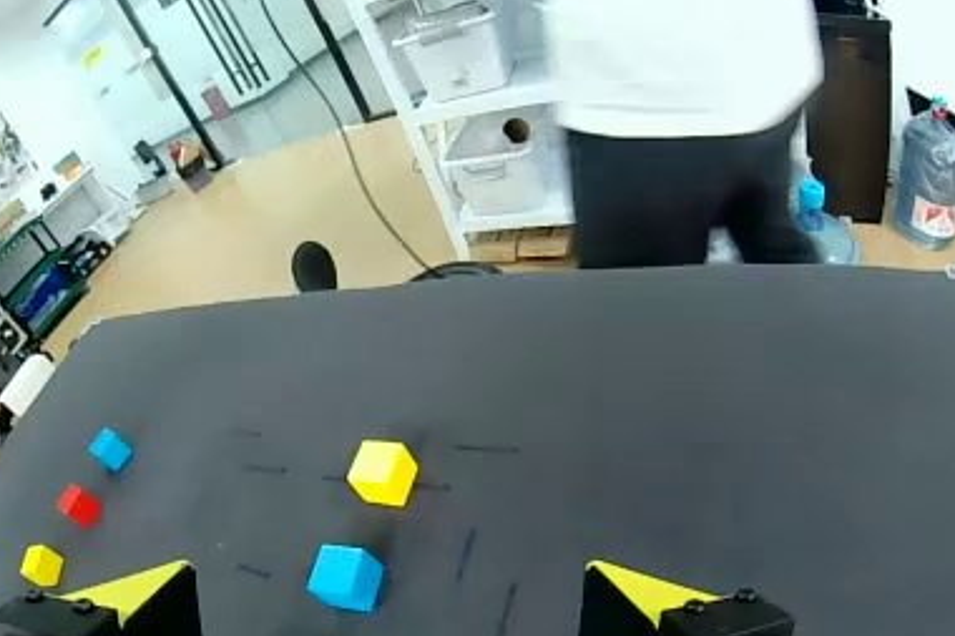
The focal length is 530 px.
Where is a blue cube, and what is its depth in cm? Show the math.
Pixel: (345, 579)
Edges: (312, 568), (378, 585)
Size in pixels = √((378 − 312)² + (585 − 568)²) = 68 px
Actual size ≈ 3.9 cm
Distance = focal length × actual size / size in pixels = 530 × 3.9 / 68 = 30.4 cm
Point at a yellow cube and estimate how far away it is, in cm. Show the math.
Pixel: (383, 471)
Edges: (371, 501), (396, 443)
Size in pixels = √((396 − 371)² + (501 − 443)²) = 63 px
Actual size ≈ 4.1 cm
Distance = focal length × actual size / size in pixels = 530 × 4.1 / 63 = 34.5 cm
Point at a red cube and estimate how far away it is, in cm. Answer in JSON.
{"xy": [76, 504], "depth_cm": 43.7}
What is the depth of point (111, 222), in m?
4.053
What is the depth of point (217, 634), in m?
0.319
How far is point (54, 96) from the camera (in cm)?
355.3
